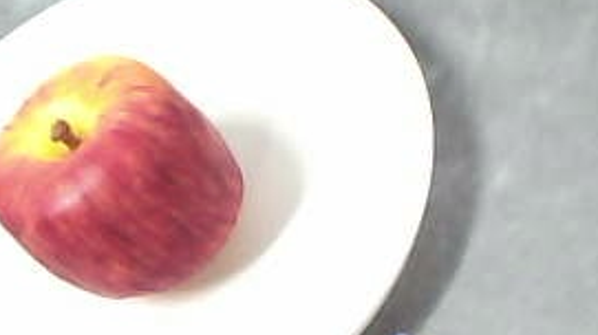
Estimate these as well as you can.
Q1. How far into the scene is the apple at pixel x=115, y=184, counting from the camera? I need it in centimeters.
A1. It's about 28.4 cm away.

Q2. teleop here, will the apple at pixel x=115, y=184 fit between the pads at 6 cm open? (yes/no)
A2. no

